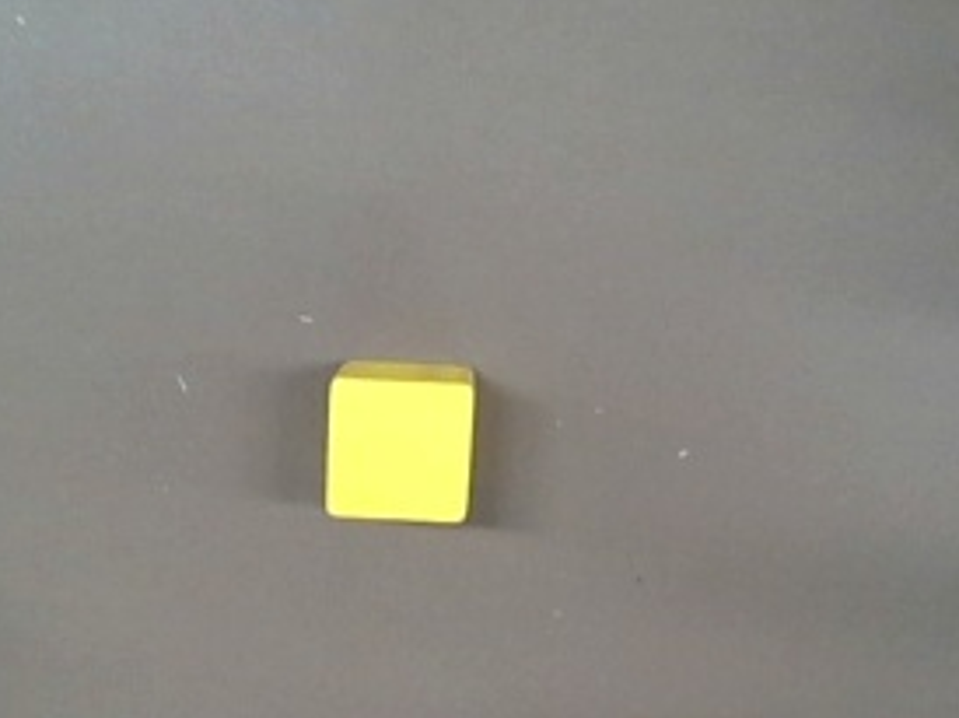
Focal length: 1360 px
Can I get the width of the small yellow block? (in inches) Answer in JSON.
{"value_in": 1.9}
